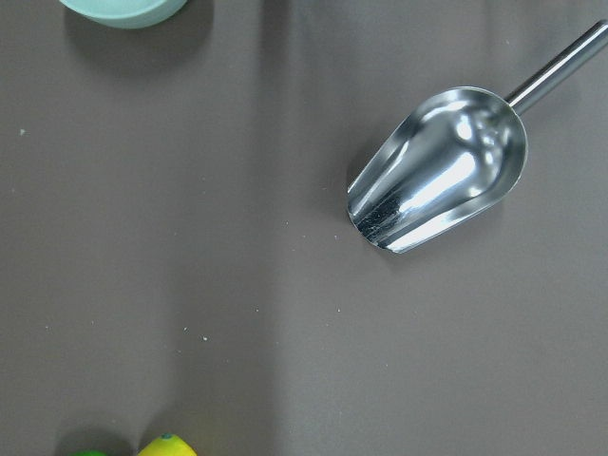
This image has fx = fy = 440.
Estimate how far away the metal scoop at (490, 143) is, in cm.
34.4
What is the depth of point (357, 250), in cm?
38.3
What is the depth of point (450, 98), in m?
0.352
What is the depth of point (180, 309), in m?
0.385
